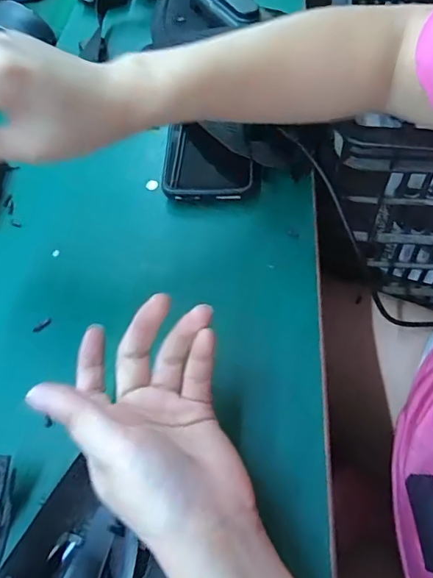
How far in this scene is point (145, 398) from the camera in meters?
0.284

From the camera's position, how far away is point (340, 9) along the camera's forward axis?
0.283 metres

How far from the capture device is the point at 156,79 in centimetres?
24.9

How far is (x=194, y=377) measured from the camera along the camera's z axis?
0.932ft

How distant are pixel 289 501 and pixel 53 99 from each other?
290mm

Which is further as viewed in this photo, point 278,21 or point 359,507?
point 359,507

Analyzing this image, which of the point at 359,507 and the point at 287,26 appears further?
the point at 359,507

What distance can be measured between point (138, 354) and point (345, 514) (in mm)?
317

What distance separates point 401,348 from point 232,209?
9.10 inches

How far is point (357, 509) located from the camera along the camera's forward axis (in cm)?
49.8

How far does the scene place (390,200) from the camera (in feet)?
1.343

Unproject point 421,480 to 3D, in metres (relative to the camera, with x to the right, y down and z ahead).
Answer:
(0.149, 0.132, 0.363)

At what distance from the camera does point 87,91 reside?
22.9 cm

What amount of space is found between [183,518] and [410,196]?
0.317 meters

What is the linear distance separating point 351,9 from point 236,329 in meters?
0.259

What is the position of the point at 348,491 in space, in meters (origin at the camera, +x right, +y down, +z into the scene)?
(0.132, 0.191, 0.502)

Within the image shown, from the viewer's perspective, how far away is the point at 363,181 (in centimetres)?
40.9

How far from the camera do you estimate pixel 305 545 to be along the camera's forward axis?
12.60 inches

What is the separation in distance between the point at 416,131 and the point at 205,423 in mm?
248

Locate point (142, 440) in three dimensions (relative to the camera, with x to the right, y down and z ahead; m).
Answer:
(-0.035, 0.069, 0.246)
